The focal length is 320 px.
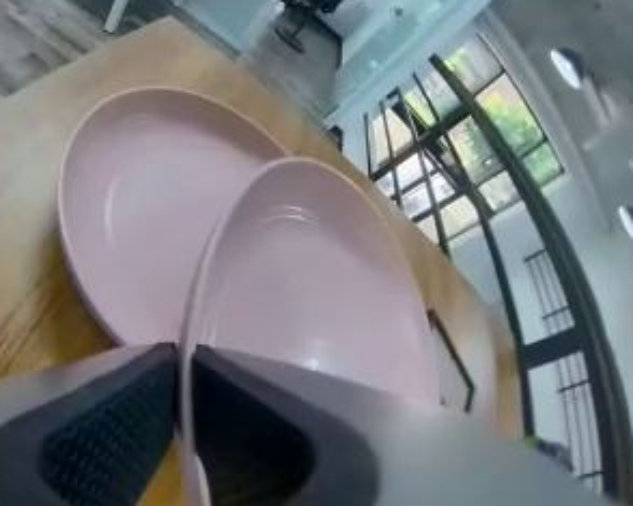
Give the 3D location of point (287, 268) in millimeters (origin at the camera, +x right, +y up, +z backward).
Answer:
(-16, -8, -185)

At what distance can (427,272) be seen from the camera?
1.857 feet

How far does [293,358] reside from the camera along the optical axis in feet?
0.584

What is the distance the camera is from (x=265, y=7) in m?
1.954

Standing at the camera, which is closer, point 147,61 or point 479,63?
point 147,61

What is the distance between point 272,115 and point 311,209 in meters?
0.281

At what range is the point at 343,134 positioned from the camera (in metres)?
2.533

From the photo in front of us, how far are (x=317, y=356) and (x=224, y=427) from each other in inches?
4.15

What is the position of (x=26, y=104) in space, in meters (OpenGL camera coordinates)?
(-0.218, 0.114, -0.167)

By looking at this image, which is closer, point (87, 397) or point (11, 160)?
point (87, 397)

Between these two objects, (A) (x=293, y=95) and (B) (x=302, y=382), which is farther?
(A) (x=293, y=95)

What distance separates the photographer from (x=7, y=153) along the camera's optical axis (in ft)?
0.483

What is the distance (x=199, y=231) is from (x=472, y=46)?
18.685 feet

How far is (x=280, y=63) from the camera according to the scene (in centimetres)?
260.7

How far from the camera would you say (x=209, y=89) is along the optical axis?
13.76 inches

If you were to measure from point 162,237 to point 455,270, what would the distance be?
595mm

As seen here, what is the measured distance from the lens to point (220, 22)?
201.9cm

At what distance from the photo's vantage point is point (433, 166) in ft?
18.695

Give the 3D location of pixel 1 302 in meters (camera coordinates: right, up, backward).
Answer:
(-0.167, -0.037, -0.125)

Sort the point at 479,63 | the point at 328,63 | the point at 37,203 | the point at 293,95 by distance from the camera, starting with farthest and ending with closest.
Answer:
the point at 479,63 > the point at 328,63 > the point at 293,95 > the point at 37,203

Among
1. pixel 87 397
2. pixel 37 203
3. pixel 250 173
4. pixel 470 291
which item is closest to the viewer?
pixel 87 397

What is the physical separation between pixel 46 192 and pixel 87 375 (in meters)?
0.165

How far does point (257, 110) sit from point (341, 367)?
0.335m
